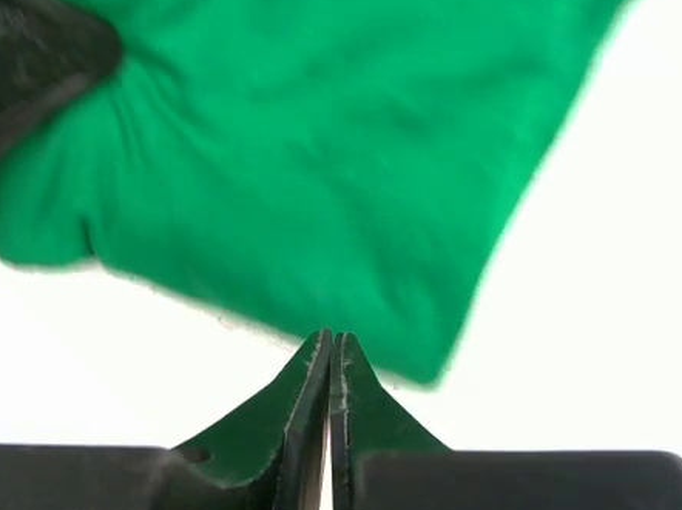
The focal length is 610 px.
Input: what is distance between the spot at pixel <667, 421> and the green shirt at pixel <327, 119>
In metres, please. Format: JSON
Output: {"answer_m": 0.160}
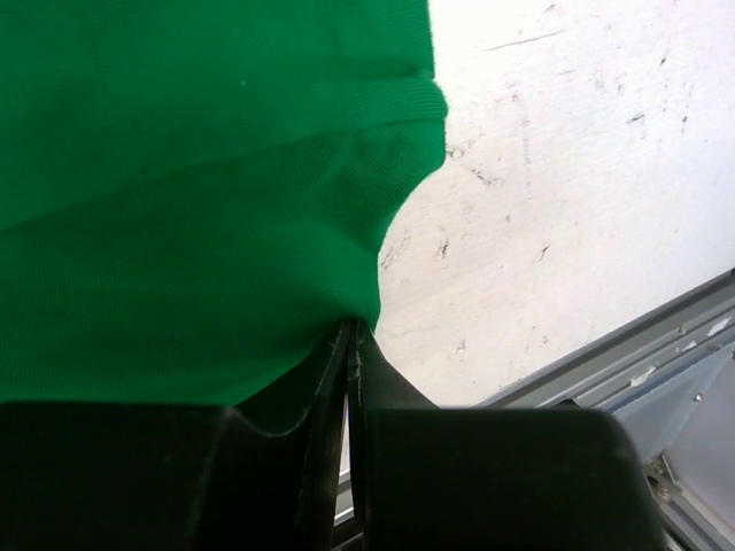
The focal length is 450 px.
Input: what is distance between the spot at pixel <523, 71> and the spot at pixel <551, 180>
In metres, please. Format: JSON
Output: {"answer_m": 0.044}
